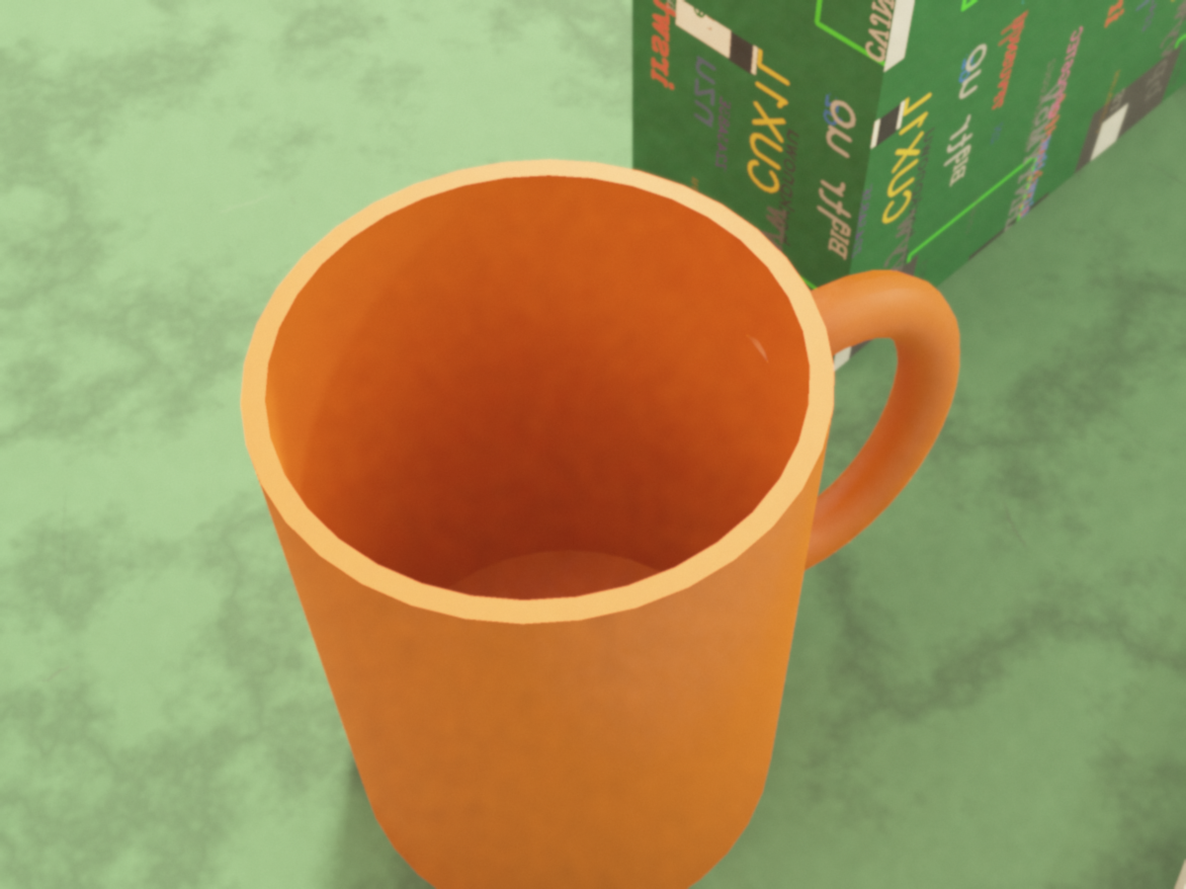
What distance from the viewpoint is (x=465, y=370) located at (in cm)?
24.5

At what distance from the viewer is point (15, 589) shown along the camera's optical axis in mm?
297

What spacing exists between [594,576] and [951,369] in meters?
0.084

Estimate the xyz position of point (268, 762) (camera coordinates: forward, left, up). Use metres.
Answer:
(0.274, 0.059, -0.057)

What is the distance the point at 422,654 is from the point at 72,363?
17.9cm

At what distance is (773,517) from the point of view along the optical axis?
0.180m

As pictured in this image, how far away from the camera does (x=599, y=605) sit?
6.81 inches

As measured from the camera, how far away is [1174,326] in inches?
13.01

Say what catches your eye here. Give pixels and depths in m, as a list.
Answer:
- mug [563,465]: 0.272 m

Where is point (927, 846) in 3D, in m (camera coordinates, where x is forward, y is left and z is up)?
(0.262, -0.058, -0.069)

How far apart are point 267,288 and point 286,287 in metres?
0.144

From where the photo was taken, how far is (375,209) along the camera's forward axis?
0.693 feet

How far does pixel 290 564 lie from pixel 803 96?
137 mm

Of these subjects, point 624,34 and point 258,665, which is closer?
point 258,665

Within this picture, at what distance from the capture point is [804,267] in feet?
1.013

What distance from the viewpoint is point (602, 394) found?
254 mm

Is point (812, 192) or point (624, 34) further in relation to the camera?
point (624, 34)
